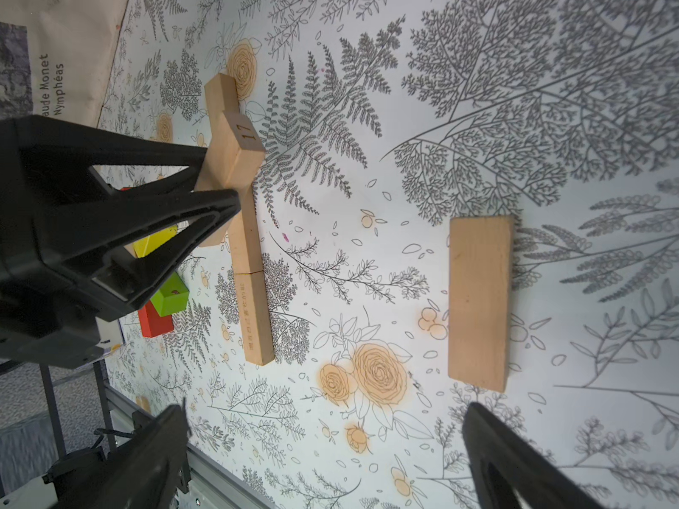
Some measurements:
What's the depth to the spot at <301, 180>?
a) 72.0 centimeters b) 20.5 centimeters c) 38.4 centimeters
b)
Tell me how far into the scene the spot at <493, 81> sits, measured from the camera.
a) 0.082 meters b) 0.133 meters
b)
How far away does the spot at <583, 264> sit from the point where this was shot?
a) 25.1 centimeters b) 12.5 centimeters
b)
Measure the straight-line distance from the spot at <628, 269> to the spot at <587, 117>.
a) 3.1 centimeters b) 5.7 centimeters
b)
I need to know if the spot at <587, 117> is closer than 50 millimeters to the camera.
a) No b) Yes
a)
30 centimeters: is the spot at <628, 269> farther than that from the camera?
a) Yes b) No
b)
